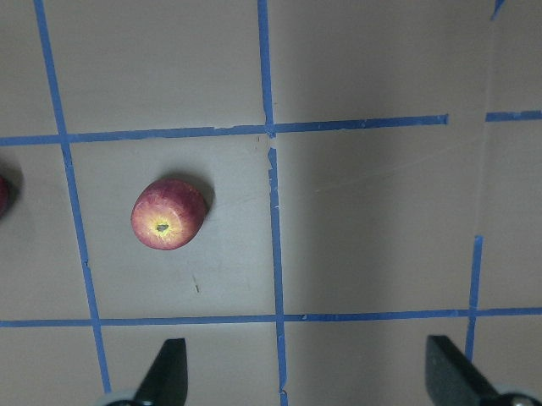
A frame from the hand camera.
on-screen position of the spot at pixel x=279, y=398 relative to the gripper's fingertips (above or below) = Below.
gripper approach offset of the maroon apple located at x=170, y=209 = 24.5 cm.
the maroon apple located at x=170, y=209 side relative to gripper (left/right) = Left.
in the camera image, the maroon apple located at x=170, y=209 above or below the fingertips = Above.
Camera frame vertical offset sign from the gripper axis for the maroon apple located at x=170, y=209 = Up.
